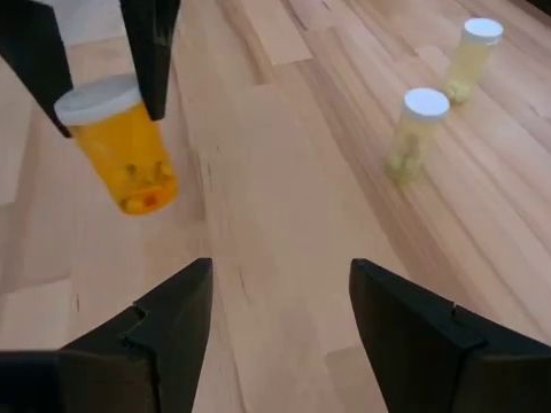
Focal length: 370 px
Input: Looking at this photo, is the white cap located at (x=101, y=98) or the pale yellow medicine bottle located at (x=426, y=108) farther from where the picture was taken?
Output: pale yellow medicine bottle
Input: What is the longest dimension of the pale yellow medicine bottle located at (x=426, y=108), in m? Digits only.
Output: 0.06
